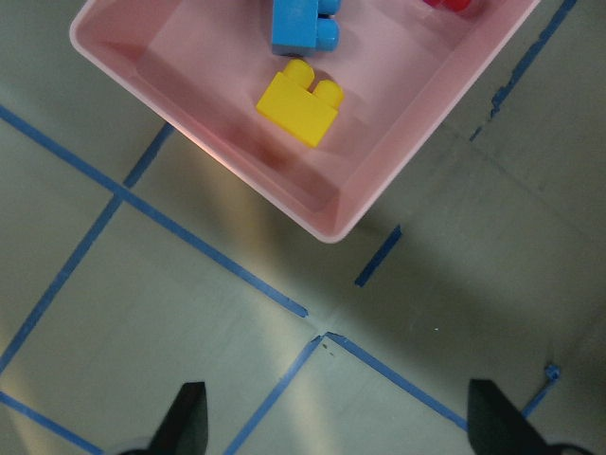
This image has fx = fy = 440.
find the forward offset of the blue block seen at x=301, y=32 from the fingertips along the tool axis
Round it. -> about 23 cm
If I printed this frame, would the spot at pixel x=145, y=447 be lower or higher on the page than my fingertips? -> lower
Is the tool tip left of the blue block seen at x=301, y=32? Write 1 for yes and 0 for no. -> 0
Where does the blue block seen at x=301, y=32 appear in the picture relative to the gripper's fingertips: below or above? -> above
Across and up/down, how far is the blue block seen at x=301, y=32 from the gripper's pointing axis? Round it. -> 2 cm left, 20 cm up
